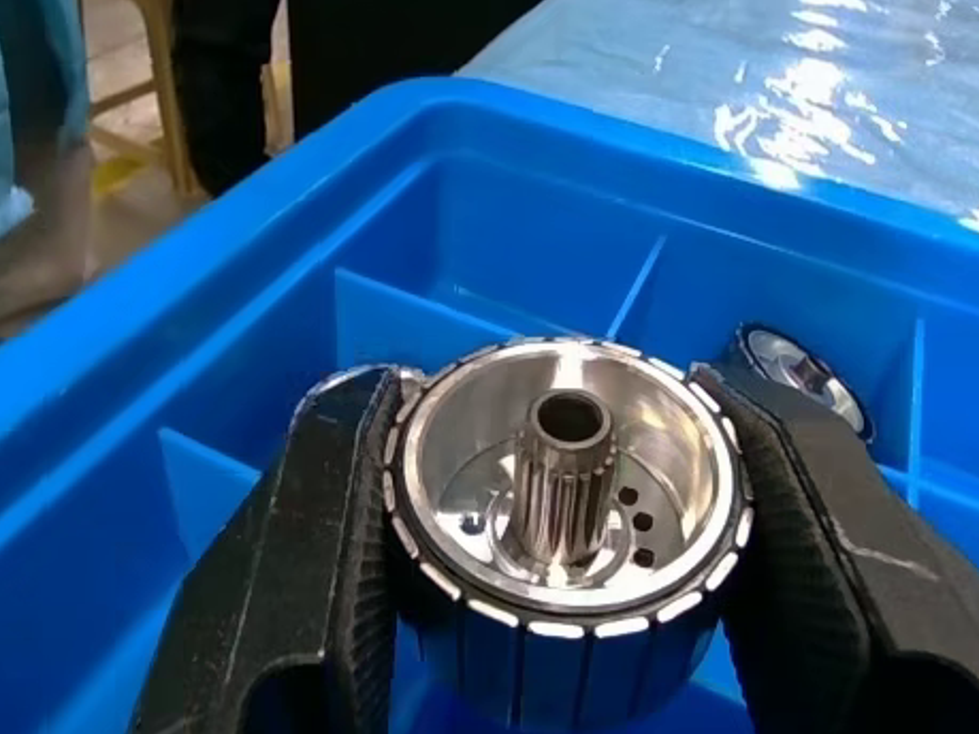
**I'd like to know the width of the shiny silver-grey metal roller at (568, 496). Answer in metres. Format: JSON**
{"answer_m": 0.031}

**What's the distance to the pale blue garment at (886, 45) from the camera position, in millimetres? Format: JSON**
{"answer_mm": 426}

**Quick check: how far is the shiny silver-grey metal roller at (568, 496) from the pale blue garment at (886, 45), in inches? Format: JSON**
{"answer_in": 17.3}

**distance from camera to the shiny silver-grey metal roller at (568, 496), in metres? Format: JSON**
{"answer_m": 0.073}

